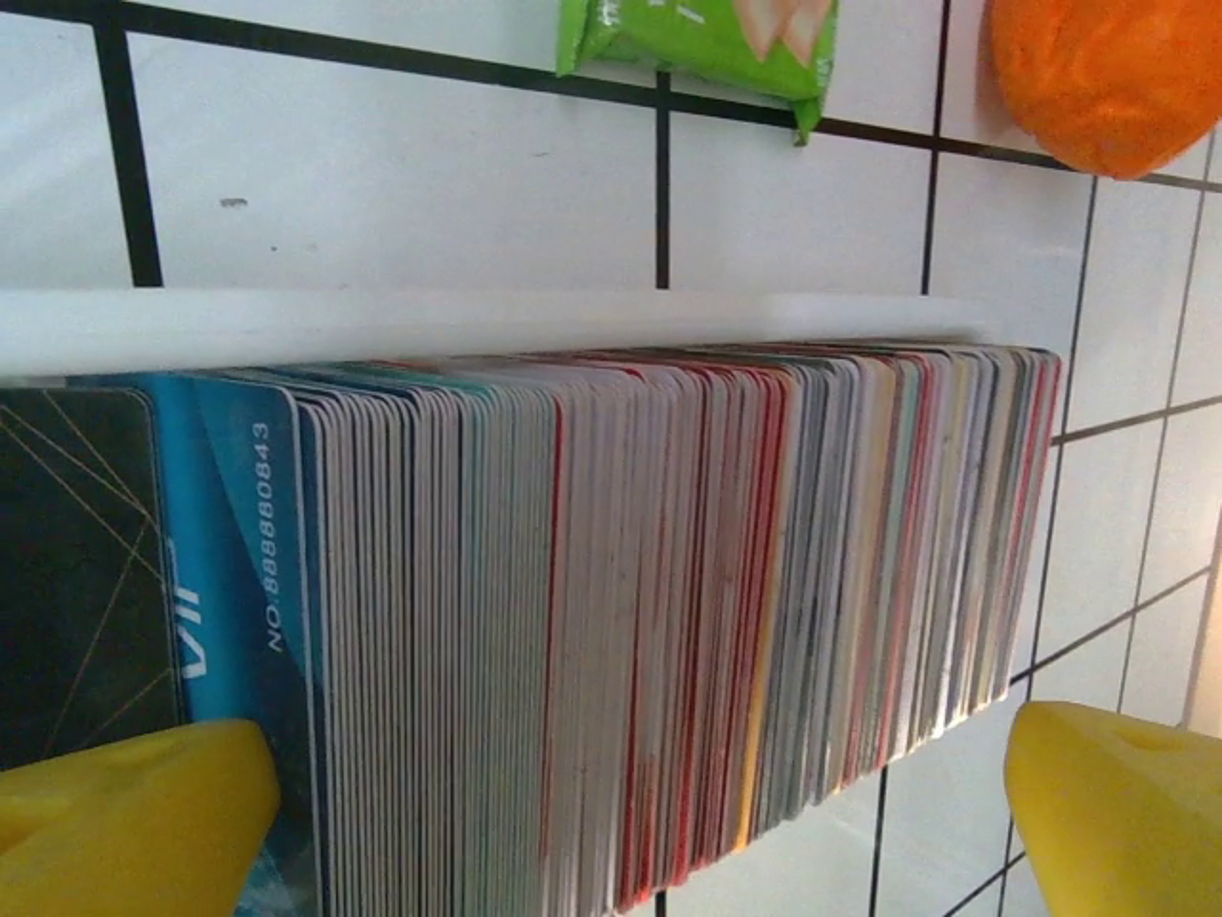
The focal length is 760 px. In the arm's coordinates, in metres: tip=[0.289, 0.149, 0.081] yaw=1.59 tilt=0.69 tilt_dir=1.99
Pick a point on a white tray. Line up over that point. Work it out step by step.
White tray: at (480, 316)
Going straight down, the gripper lands at: (573, 706)
Error right in the picture ≈ 0.017 m (measured in the arm's xy plane; from this camera angle, the point appears left of the landing spot)
Error up in the picture ≈ 0.052 m
Picture right, in the arm's axes = (cos(yaw), sin(yaw)) = (cos(1.59), sin(1.59)) = (-0.019, 1.000)
Picture up, in the arm's axes = (-sin(yaw), cos(yaw)) = (-1.000, -0.019)
Move = error right × picture right + error up × picture up = 0.017 × (-0.019, 1.000) + 0.052 × (-1.000, -0.019) = (-0.052, 0.016) m
New position = tip + move = (0.289, 0.149) + (-0.052, 0.016) = (0.237, 0.165) m
Distance to move = √((-0.052)² + 0.016²) = 0.054 m
Lined up before the move (within 0.02 m)? 0.054 ≥ 0.02, so no
